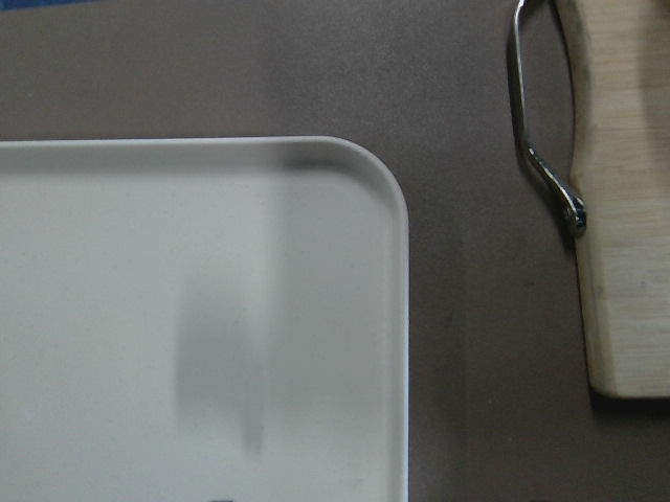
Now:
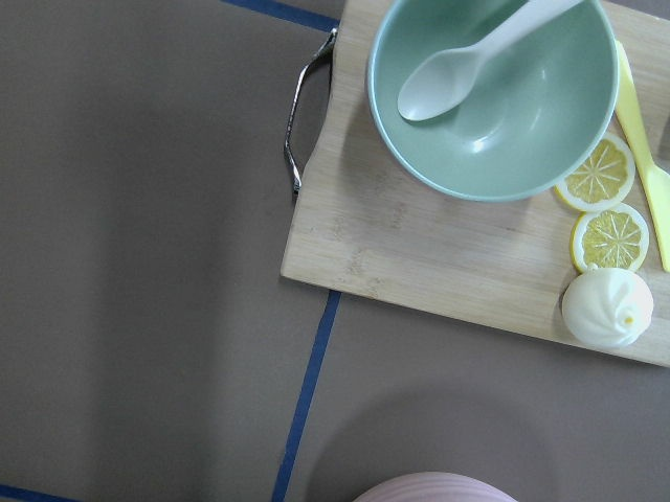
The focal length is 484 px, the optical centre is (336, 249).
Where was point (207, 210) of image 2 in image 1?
[420, 310]
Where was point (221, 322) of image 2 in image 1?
out of view
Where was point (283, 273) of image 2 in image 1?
[615, 391]
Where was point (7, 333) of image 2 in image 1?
out of view
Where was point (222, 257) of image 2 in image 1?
[474, 393]
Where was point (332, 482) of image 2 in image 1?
out of view
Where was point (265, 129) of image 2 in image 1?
[479, 135]
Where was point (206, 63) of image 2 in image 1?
[347, 66]
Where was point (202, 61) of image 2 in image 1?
[340, 65]
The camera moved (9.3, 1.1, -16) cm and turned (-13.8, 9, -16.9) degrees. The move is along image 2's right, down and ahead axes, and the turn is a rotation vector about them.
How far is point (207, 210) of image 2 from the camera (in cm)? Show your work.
Match in image 1: (420, 310)
Lens distortion: small
Corrected for the turn = (420, 310) rotated by (13.8, -9, 16.9) degrees = (340, 205)
Disparity in x = 340 - 207 = 133 px
Pixels from centre = 340 - 336 = 4 px
Depth = (focal length * move right - pixels from centre * move ahead) / disparity = (484 * 9.3 - 4 * (-16)) / 133 = (4501.2 - (-64)) / 133 = 4565.2 / 133 = 34.3 cm
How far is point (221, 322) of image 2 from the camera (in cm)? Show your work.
Match in image 1: out of view, so can't triangulate
Depth by eye ≈ 35.3 cm
